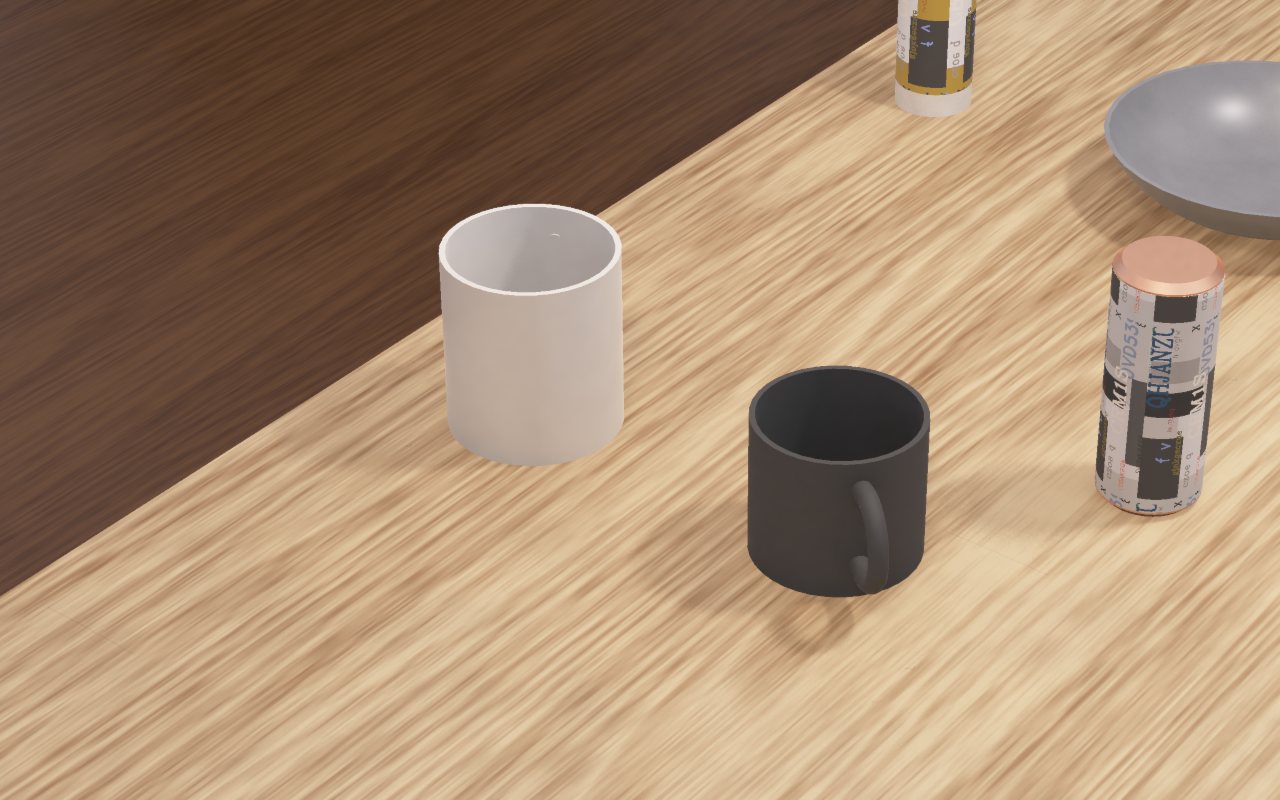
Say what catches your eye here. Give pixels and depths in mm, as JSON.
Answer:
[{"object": "mug", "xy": [837, 502], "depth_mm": 1439}]

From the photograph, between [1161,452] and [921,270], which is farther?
[921,270]

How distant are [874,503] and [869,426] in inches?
3.92

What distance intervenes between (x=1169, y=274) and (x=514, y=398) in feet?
1.084

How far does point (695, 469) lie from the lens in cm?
156.1

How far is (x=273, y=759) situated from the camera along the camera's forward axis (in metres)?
1.372

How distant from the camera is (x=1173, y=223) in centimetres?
176.6

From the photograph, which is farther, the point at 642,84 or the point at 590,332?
the point at 642,84

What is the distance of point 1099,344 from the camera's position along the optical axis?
1.657 meters

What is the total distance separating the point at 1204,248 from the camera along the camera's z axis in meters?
1.476

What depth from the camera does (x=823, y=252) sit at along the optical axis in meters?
1.743

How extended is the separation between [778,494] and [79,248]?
2.069m

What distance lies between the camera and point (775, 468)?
1445mm

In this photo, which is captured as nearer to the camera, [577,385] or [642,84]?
[577,385]

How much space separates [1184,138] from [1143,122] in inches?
1.15

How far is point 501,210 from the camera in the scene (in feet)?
5.192

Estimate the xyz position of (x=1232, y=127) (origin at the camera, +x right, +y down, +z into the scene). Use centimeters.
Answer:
(35.3, -16.2, 183.7)

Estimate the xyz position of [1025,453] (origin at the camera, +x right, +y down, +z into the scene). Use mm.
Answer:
(196, 27, 1570)
